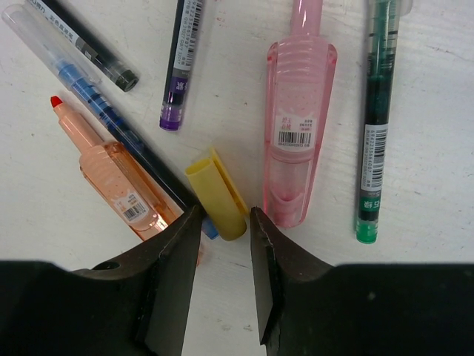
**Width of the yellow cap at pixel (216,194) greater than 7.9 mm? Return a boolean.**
true

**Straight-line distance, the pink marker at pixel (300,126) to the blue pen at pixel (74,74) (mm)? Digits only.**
109

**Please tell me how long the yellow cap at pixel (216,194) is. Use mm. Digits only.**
42

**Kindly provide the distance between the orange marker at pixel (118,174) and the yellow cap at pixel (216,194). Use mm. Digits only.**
54

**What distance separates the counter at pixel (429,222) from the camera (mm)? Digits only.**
138

